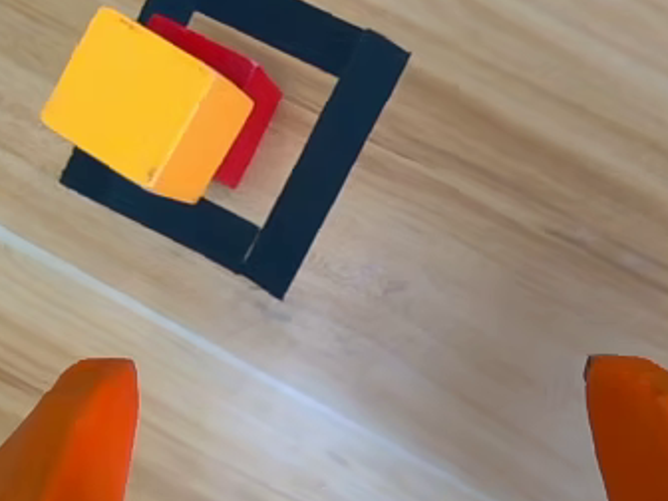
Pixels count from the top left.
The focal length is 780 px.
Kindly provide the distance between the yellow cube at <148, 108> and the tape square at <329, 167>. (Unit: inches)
~3.4 in
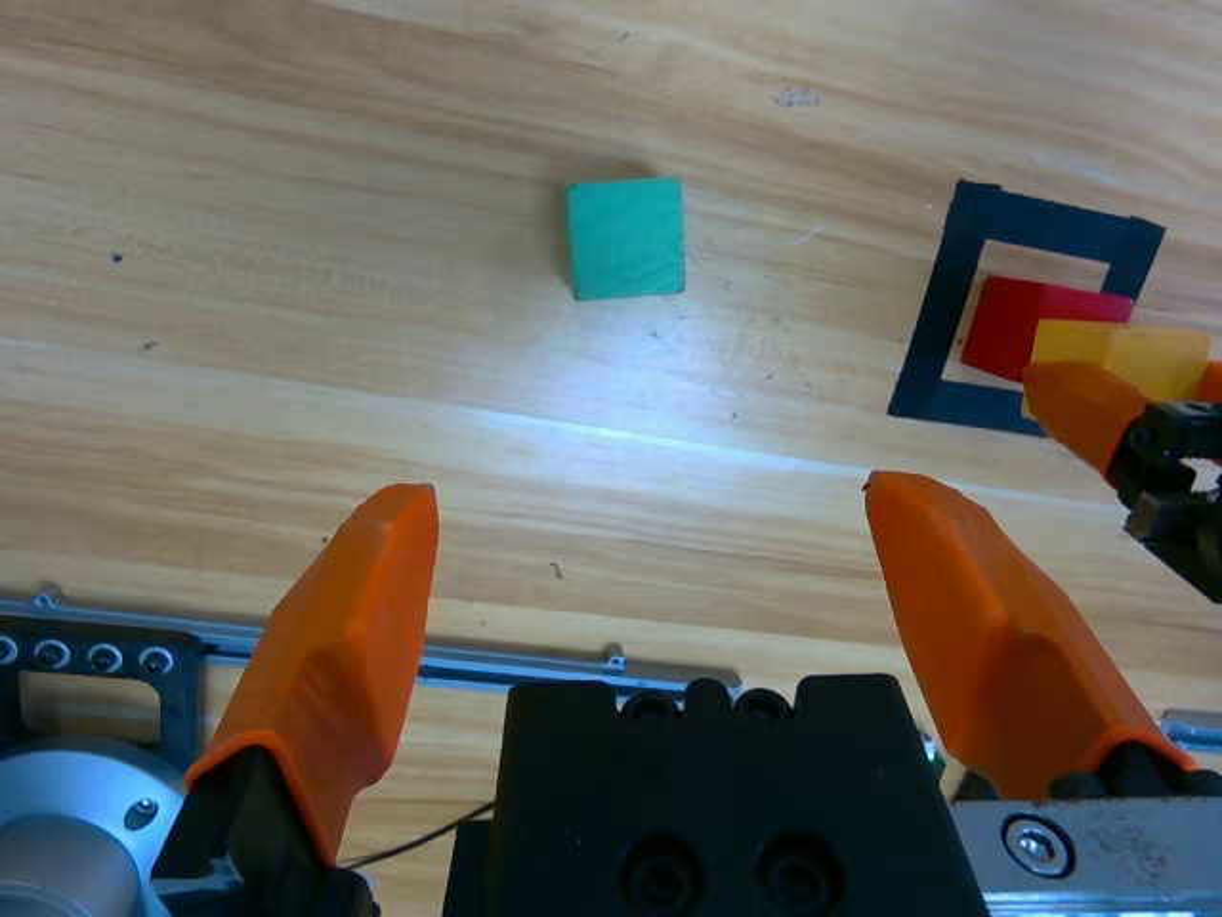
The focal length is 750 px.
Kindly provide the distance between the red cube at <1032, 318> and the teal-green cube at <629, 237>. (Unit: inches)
~6.6 in
